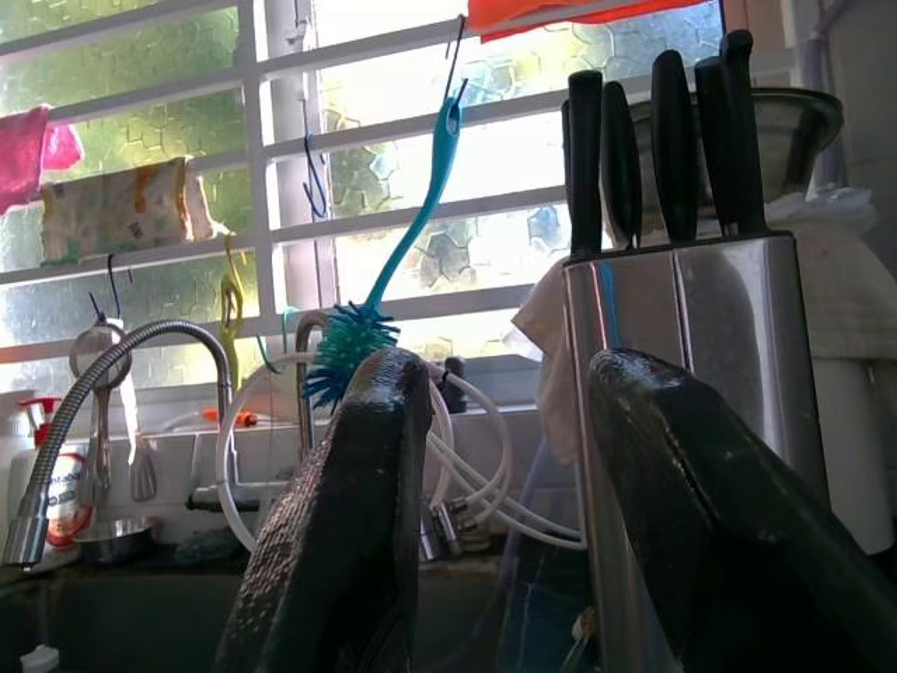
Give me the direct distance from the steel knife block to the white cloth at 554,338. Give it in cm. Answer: Close to 19.7 cm.
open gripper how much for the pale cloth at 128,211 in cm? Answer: I'd say 10.9 cm.
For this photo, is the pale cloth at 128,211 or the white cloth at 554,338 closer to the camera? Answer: It's the white cloth.
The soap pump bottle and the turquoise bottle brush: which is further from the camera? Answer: The farther one is the soap pump bottle.
